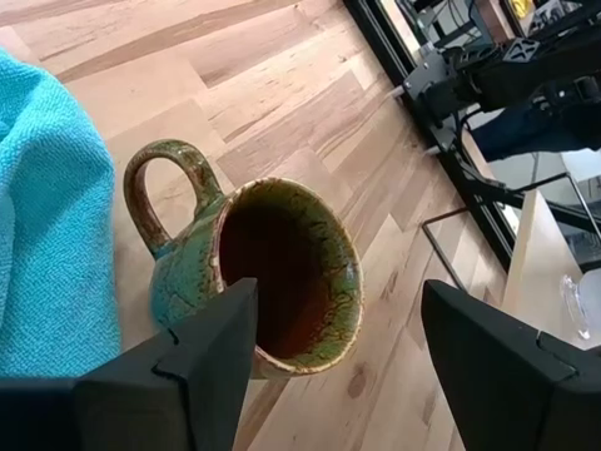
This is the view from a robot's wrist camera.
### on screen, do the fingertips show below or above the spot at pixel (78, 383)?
above

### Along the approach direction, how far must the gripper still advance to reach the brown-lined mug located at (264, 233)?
roughly 14.5 cm

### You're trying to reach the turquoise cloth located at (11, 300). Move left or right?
left

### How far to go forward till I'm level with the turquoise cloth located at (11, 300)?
roughly 7.8 cm

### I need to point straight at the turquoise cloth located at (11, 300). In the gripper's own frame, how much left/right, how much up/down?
15.9 cm left; 4.5 cm down

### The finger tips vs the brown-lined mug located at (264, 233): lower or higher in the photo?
lower

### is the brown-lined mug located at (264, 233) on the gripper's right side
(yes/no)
no

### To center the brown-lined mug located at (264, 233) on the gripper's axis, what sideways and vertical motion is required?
4.0 cm left; 3.5 cm down

